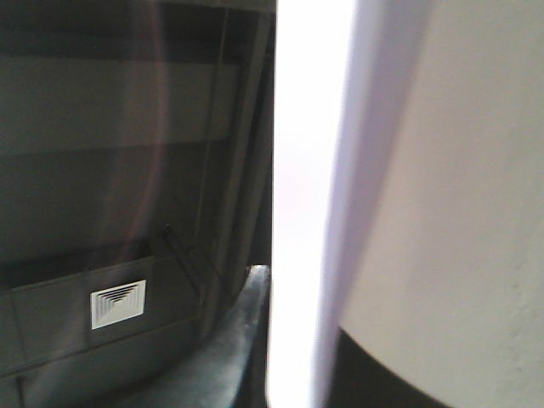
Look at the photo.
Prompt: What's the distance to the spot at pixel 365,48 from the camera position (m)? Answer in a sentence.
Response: The range from the camera to the spot at pixel 365,48 is 0.092m.

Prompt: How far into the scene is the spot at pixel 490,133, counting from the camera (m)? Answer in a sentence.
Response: The spot at pixel 490,133 appears at a camera distance of 0.150m.

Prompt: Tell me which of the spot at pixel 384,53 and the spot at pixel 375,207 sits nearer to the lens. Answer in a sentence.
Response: Depth-wise, of the spot at pixel 384,53 and the spot at pixel 375,207, the nearer is the spot at pixel 384,53.

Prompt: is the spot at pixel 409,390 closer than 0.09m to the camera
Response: yes

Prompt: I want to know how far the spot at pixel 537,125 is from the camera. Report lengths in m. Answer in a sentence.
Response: The spot at pixel 537,125 appears at a camera distance of 0.142m.

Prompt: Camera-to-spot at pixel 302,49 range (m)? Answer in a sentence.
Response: From the look of it, the spot at pixel 302,49 is 0.085m from the camera.

